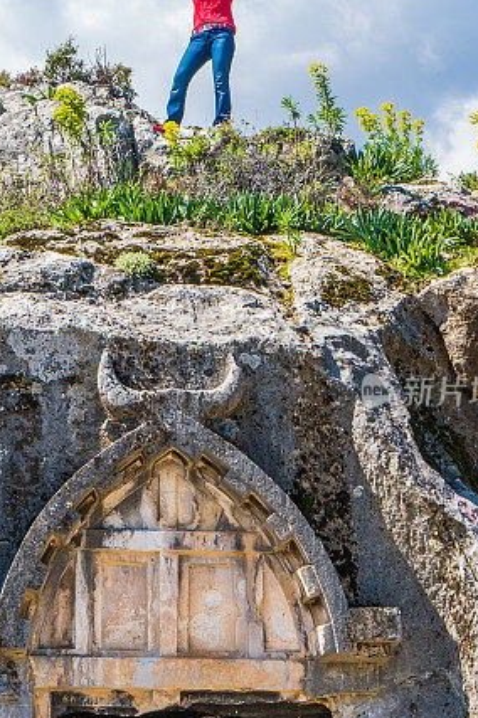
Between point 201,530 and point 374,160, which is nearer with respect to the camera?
point 201,530

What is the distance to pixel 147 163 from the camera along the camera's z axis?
48.9ft

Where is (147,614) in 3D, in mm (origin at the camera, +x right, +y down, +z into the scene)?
(-536, 1497, 7975)

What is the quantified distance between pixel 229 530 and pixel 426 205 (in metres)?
5.84

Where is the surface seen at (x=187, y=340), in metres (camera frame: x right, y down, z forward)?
(-0.33, -0.12, 8.70)

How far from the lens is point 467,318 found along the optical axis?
954 centimetres

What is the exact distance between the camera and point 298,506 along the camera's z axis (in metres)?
8.45

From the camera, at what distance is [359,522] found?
8.45 metres

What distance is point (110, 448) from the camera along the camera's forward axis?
8.03 m

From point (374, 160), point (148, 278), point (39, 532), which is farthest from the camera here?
point (374, 160)

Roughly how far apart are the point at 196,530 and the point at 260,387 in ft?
3.44

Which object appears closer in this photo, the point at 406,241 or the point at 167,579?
the point at 167,579

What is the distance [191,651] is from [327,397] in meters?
1.85

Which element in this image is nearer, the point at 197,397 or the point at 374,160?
the point at 197,397

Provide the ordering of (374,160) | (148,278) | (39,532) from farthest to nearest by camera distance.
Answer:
(374,160) > (148,278) > (39,532)

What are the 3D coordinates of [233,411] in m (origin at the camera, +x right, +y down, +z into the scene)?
(-0.04, 0.32, 8.49)

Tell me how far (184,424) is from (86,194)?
4.09 meters

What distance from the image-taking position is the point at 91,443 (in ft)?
27.3

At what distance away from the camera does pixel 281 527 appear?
8085 mm

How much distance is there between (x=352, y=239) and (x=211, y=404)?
9.83 feet

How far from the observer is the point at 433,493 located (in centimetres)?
829

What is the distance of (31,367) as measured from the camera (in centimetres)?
839

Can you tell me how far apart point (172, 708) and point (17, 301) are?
2.73m
